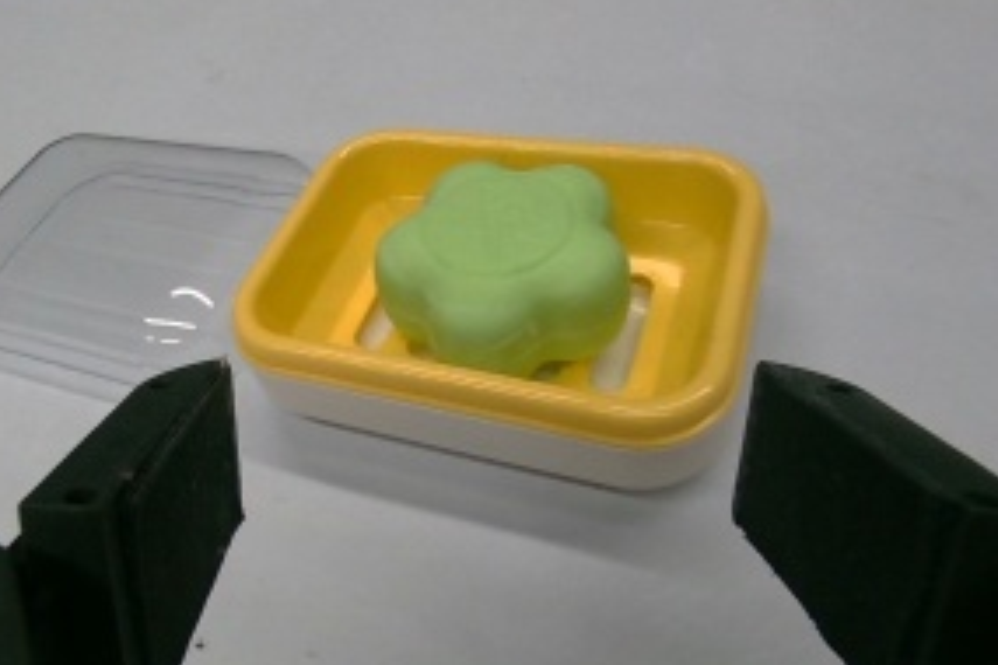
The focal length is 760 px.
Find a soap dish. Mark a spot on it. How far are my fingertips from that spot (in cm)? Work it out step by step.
Where the fingertips would meet: at (482, 425), depth ~ 11.2 cm
Soap dish: at (327, 348), depth ~ 19.0 cm
Forward = object depth - fingertip depth = 19.0 - 11.2 = 7.8 cm
Right of the fingertips ~ -3.3 cm
Down from the fingertips ~ -1.5 cm
Distance = sqrt(forward**2 + right**2 + down**2) = sqrt(7.8**2 + (-3.3)**2 + (-1.5)**2) = 8.6 cm
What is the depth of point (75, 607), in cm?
6.7
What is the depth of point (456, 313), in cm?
18.0
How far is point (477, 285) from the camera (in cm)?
18.0
